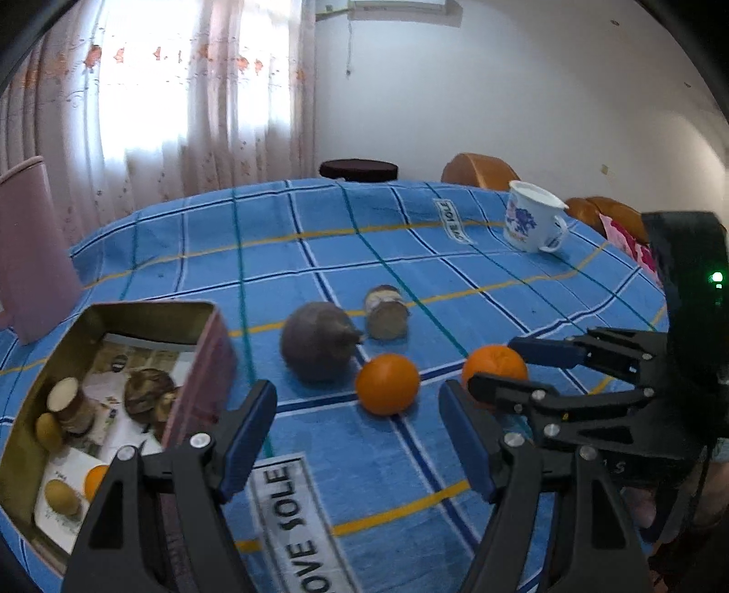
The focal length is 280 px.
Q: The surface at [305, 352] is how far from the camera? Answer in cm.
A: 15.7 centimeters.
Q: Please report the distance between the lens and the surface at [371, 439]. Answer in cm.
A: 14.8 centimeters.
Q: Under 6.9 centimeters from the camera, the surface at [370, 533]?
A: No.
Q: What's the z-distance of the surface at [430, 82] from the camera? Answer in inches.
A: 66.9 inches.
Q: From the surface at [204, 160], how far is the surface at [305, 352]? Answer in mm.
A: 1343 millimeters.
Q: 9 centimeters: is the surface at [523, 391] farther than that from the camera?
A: Yes.
